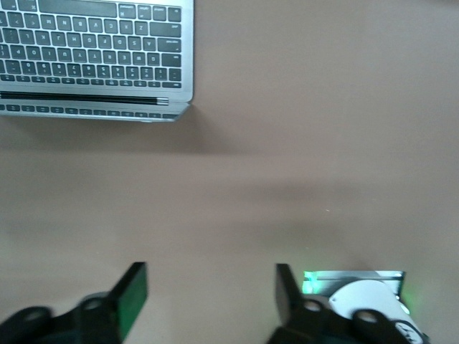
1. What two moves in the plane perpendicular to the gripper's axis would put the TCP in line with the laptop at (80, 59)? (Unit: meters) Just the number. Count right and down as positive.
[-0.186, -0.186]
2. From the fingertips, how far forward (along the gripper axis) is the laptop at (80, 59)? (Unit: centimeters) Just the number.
22.4
